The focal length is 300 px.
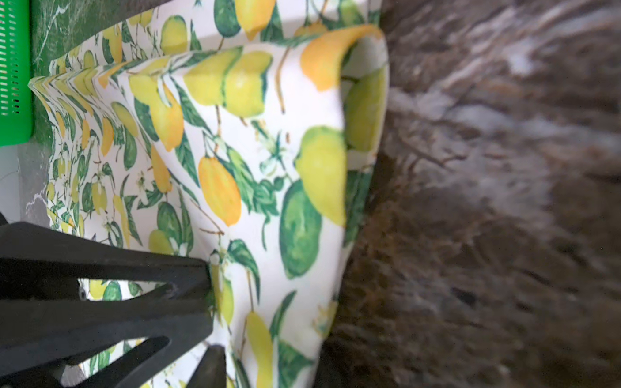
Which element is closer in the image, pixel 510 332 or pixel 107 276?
pixel 510 332

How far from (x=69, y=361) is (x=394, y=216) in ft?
0.496

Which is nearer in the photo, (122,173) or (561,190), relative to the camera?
(561,190)

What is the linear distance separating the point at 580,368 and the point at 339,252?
0.047m

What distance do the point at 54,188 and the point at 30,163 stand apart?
224mm

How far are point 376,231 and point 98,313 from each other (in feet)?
0.291

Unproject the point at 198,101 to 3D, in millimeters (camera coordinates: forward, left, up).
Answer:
(91, 36, 28)

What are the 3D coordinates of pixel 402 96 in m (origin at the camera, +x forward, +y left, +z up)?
(0.080, -0.023, 0.023)

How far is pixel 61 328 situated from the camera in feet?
0.257

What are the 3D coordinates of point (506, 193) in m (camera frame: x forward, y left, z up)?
(0.069, -0.040, 0.000)

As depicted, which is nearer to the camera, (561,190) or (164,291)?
(561,190)

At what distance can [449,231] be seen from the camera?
0.075 m

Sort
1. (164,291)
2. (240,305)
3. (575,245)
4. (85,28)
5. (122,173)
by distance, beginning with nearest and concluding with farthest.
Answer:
(575,245), (240,305), (164,291), (122,173), (85,28)

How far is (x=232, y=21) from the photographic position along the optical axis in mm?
105

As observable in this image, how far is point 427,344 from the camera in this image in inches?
3.13

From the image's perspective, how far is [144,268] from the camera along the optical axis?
10.8 cm

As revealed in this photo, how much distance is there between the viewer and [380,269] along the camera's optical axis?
8.5cm

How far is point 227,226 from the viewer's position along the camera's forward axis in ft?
0.337

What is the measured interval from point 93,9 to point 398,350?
0.946ft

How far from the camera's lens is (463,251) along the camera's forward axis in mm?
74

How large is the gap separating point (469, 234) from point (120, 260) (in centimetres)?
11.4

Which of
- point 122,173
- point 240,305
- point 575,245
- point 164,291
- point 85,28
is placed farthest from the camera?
point 85,28

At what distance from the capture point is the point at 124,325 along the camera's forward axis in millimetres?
88
